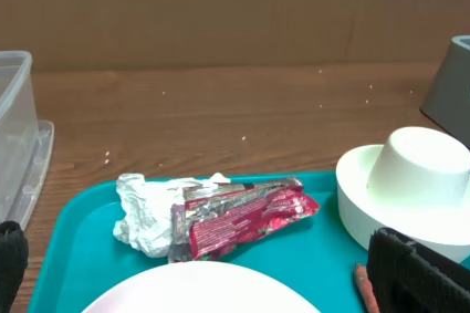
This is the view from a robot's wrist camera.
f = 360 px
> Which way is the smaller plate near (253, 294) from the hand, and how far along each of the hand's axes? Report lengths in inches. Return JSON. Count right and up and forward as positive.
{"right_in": 1.4, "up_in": -5.2, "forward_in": 3.3}
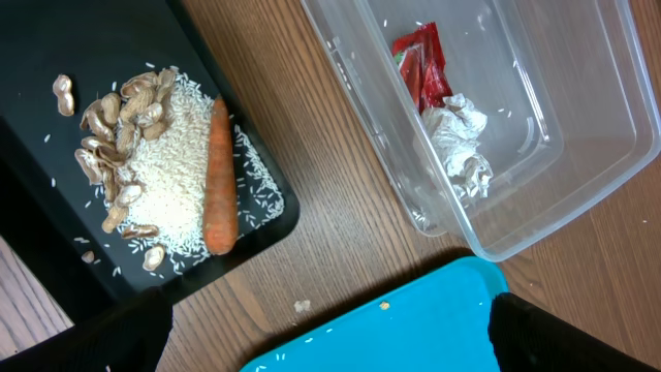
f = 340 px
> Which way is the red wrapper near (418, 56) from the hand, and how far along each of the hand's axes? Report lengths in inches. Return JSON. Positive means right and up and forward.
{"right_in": 2.9, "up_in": 1.8, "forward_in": 9.5}
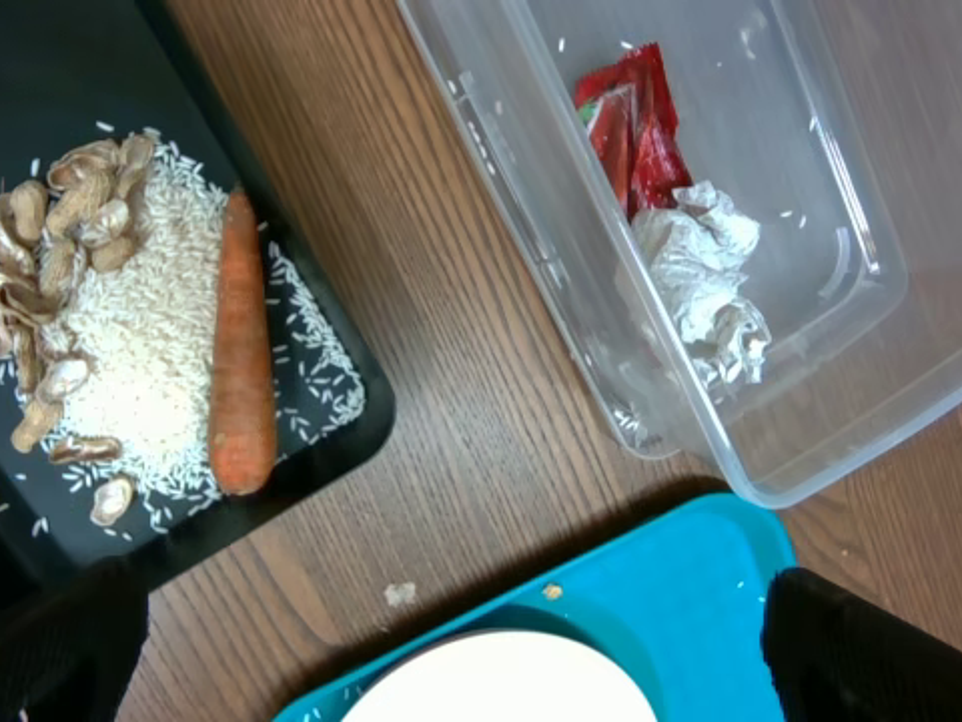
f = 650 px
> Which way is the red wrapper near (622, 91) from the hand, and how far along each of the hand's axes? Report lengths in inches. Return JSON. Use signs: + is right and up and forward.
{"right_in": 2.9, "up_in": 2.1, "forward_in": 9.4}
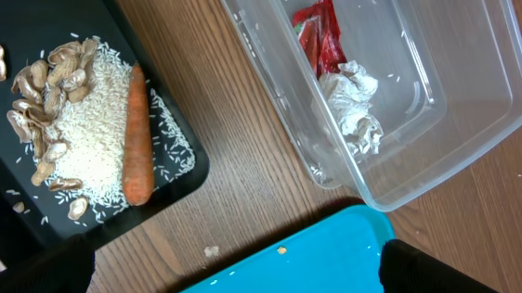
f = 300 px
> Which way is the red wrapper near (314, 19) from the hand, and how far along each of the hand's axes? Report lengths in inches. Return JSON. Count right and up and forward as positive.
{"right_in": 2.9, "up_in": 2.1, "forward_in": 9.6}
